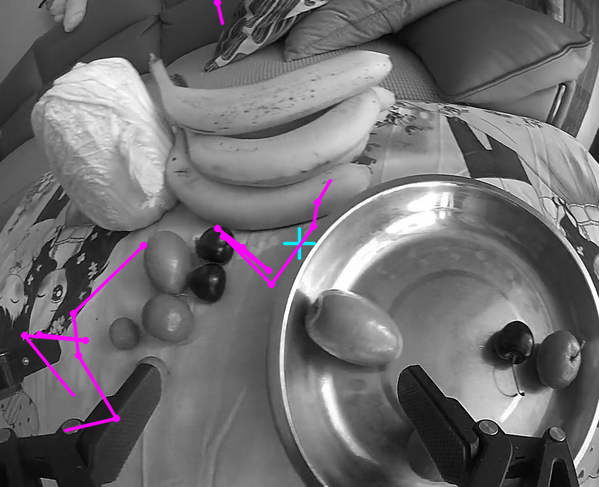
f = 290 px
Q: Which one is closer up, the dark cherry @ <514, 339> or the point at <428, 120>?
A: the dark cherry @ <514, 339>
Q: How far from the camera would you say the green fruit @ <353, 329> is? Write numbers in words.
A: fourteen centimetres
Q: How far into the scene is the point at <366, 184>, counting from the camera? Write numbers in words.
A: twenty-three centimetres
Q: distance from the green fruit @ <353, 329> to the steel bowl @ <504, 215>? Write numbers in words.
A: fifteen centimetres
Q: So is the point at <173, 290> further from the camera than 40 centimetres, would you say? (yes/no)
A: no
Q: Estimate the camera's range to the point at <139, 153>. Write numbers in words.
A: seventeen centimetres
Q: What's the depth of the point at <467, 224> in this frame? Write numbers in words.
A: nineteen centimetres
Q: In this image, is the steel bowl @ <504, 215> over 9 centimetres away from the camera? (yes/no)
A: yes
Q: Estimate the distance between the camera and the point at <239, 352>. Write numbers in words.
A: seventeen centimetres
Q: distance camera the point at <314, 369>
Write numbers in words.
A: fifteen centimetres
